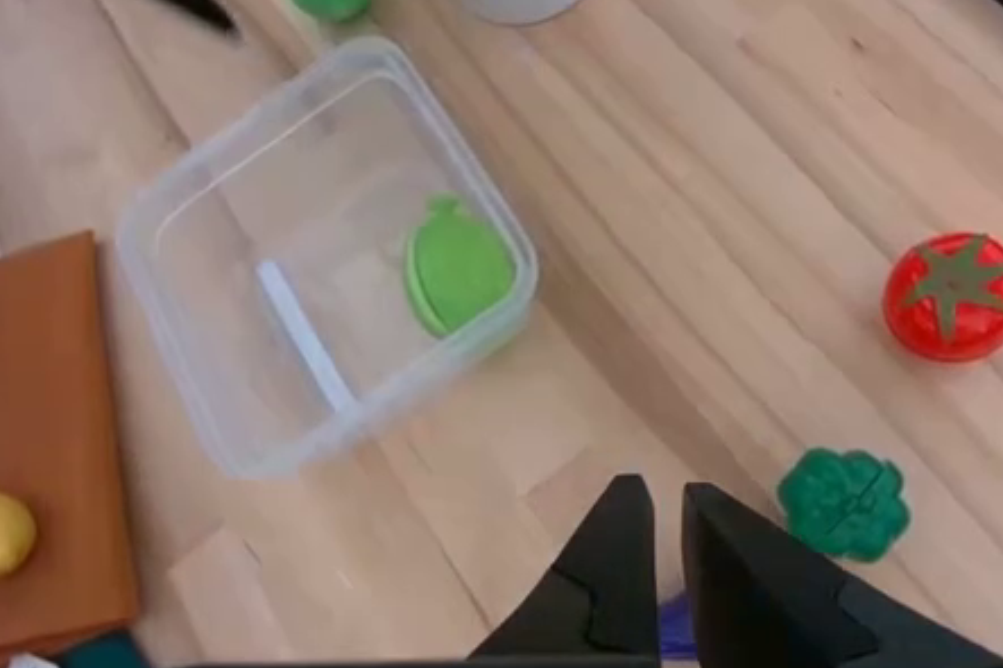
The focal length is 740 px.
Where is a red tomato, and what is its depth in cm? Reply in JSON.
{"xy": [954, 302], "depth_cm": 29.7}
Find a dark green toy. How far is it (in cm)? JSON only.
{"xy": [838, 492], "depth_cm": 28.3}
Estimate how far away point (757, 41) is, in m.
0.39
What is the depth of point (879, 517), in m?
0.28
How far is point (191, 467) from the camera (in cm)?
39.5
